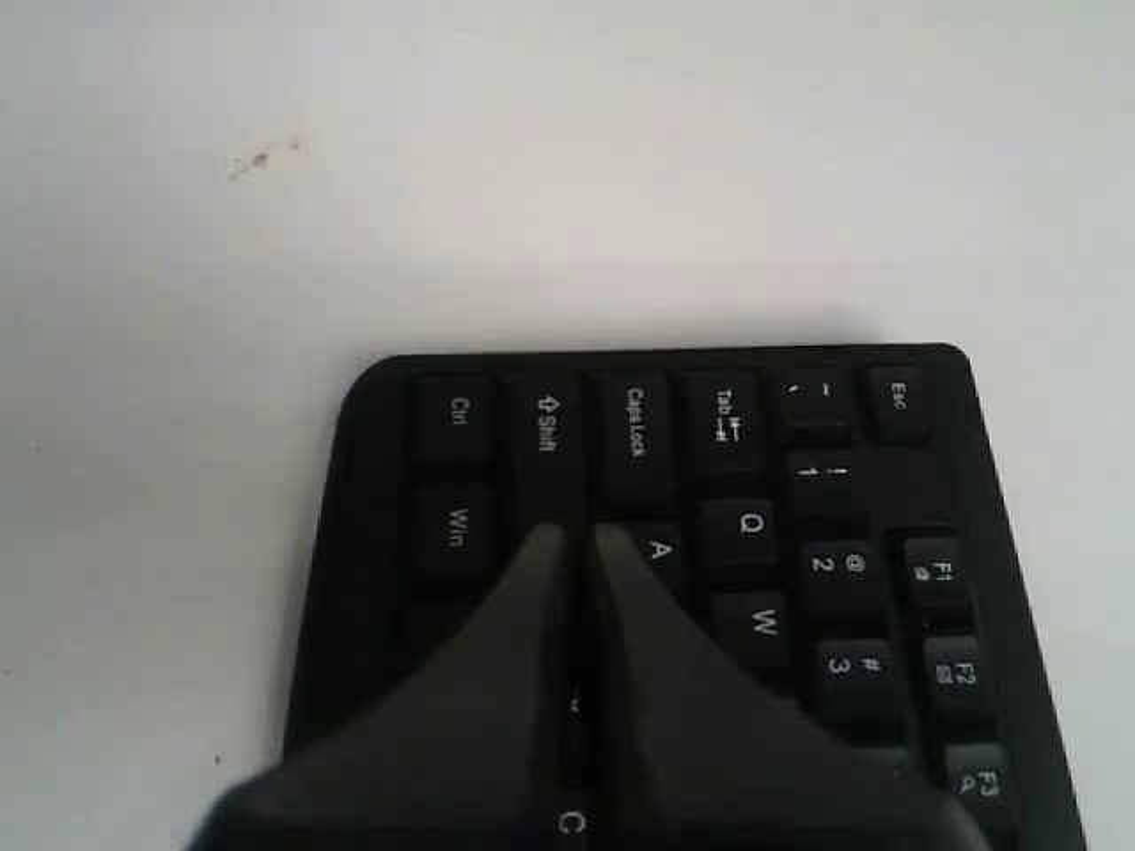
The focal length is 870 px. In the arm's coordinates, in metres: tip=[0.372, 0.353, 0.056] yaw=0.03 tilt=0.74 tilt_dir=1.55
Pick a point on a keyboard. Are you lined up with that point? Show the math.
Keyboard: pixel (806, 491)
Spot straight below the gripper: (550, 670)
Gap right in the image ≈ 0.050 m
Gap up in the image ≈ 0.034 m
Image right, in the arm's axes = (cos(yaw), sin(yaw)) = (cos(0.03), sin(0.03)) = (1.000, 0.030)
Image up, in the arm's axes = (-sin(yaw), cos(yaw)) = (-0.030, 1.000)
Move = gap right × image right + gap up × image up = 0.050 × (1.000, 0.030) + 0.034 × (-0.030, 1.000) = (0.049, 0.036) m
Target = tip + move = (0.372, 0.353) + (0.049, 0.036) = (0.421, 0.389) m
Length of the move = √(0.049² + 0.036²) = 0.061 m
Lined up (within 0.02 m)? 0.061 ≥ 0.02, so no
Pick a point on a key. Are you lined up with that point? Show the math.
Key: pixel (454, 417)
Spot straight below the gripper: (550, 670)
Gap right in the image ≈ -0.022 m
Gap up in the image ≈ 0.049 m
Image right, in the arm's axes = (cos(yaw), sin(yaw)) = (cos(0.03), sin(0.03)) = (1.000, 0.030)
Image up, in the arm's axes = (-sin(yaw), cos(yaw)) = (-0.030, 1.000)
Move = gap right × image right + gap up × image up = -0.022 × (1.000, 0.030) + 0.049 × (-0.030, 1.000) = (-0.023, 0.048) m
Target = tip + move = (0.372, 0.353) + (-0.023, 0.048) = (0.349, 0.401) m
Length of the move = √((-0.023)² + 0.048²) = 0.053 m
Lined up (within 0.02 m)? 0.053 ≥ 0.02, so no
